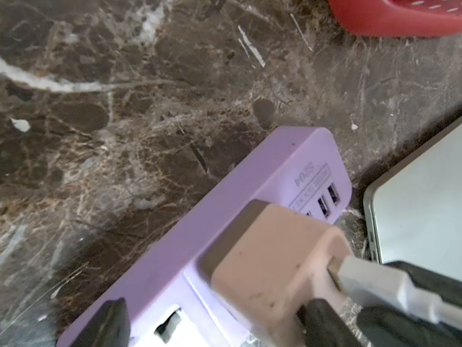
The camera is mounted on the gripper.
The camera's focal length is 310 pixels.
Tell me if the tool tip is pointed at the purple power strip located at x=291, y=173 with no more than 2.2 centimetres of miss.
No.
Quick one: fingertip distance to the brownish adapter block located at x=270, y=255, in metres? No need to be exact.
0.03 metres.
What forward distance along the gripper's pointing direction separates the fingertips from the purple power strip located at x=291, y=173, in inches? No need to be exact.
Roughly 3 inches ahead of the tips.
